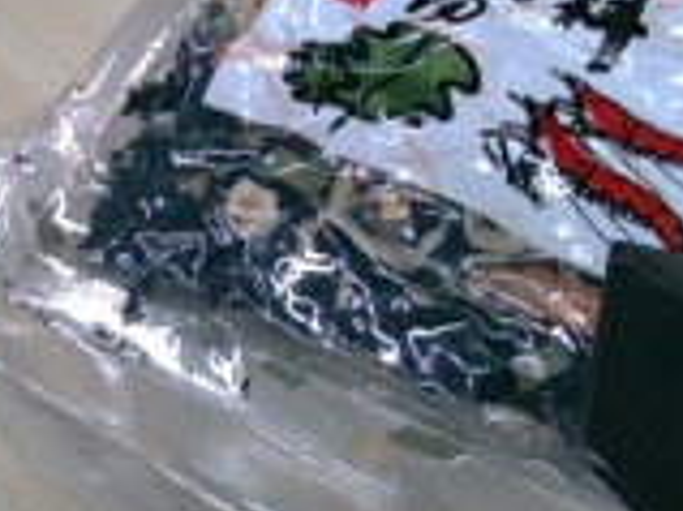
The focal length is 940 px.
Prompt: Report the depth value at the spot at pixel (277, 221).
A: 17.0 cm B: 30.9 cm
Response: A

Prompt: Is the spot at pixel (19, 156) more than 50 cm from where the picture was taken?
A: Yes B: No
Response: B

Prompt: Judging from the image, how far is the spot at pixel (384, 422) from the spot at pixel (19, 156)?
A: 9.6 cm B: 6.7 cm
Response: A

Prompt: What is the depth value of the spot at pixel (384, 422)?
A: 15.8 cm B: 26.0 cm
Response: A

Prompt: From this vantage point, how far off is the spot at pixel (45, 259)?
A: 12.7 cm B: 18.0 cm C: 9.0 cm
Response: B

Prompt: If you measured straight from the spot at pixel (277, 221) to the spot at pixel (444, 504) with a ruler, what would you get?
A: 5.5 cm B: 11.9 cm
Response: A

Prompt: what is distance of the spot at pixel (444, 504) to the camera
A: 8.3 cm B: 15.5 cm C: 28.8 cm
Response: B

